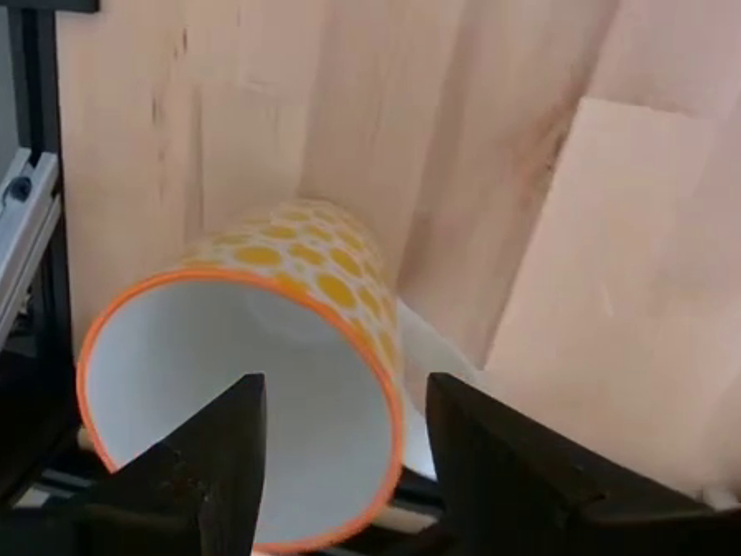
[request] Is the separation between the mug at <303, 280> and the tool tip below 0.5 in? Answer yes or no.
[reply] no
